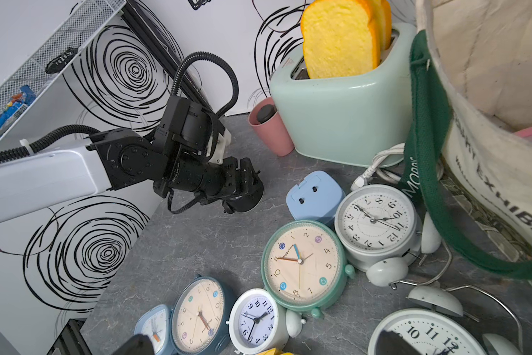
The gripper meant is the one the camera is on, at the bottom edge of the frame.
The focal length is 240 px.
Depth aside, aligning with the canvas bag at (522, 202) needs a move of 16 centimetres to the right and 2 centimetres up.
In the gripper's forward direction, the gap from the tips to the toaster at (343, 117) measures 31 centimetres.
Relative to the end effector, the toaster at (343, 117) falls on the right.
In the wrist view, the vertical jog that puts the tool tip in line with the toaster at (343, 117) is 4 centimetres up.
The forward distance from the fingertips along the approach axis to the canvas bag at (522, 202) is 7 centimetres.
